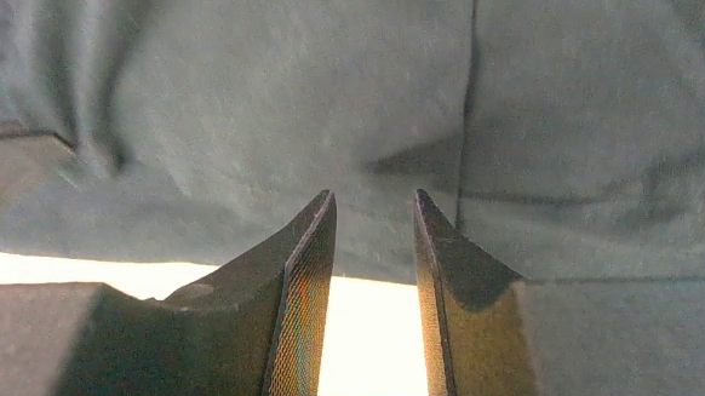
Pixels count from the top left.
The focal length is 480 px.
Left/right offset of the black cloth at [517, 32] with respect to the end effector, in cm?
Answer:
4.2 cm to the right
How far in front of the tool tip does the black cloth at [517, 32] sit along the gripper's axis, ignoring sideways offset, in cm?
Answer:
Approximately 2.7 cm
